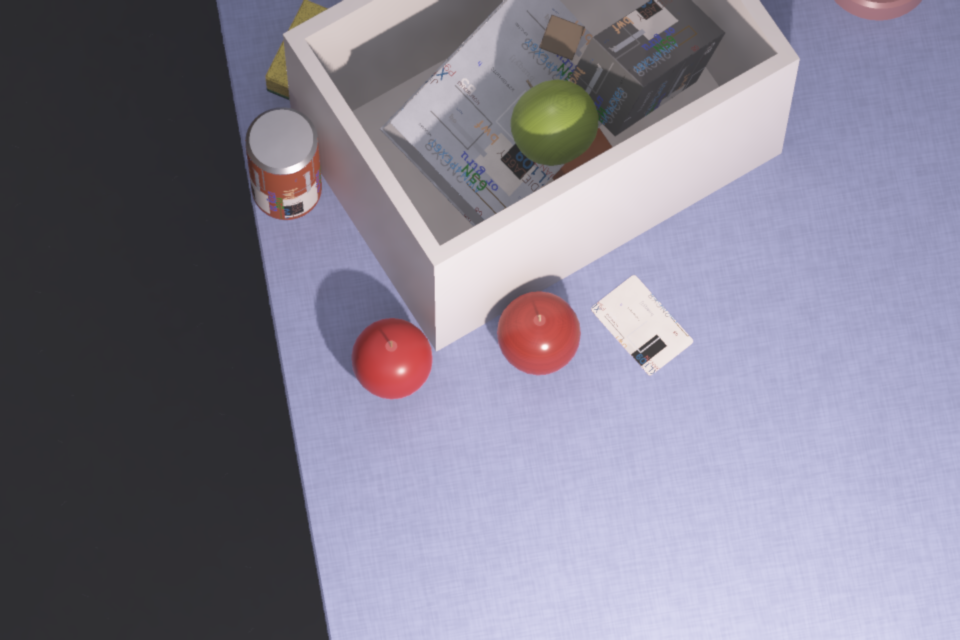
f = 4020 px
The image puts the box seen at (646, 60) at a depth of 3.61 metres.
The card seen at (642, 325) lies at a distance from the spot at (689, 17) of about 0.29 metres.
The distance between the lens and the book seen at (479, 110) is 3.63 metres.
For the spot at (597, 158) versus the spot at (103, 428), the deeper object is the spot at (103, 428).
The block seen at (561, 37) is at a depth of 3.63 metres.
